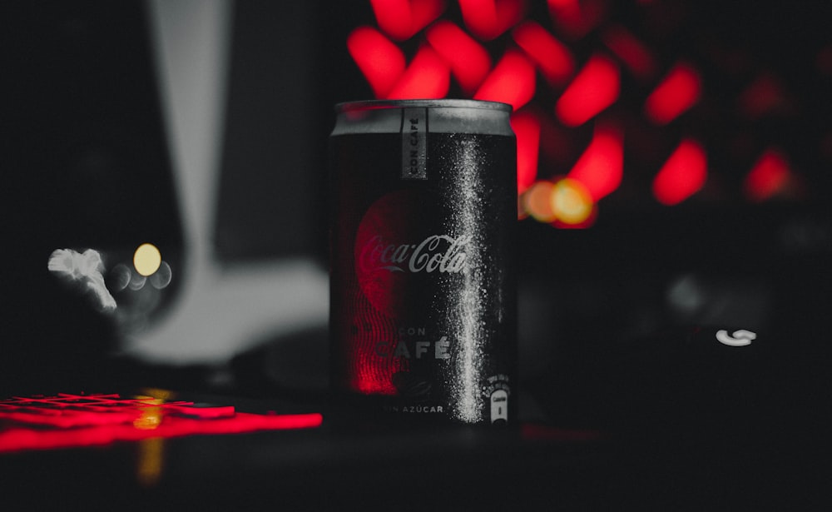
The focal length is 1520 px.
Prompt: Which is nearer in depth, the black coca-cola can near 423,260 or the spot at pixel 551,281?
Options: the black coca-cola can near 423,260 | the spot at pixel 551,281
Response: the black coca-cola can near 423,260

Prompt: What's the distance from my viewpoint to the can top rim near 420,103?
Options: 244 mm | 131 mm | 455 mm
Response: 455 mm

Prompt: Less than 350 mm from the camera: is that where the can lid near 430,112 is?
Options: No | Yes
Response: No

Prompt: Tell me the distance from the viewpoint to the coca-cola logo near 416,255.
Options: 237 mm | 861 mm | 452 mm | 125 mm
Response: 452 mm

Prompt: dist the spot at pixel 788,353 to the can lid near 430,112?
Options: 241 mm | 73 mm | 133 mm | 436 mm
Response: 133 mm

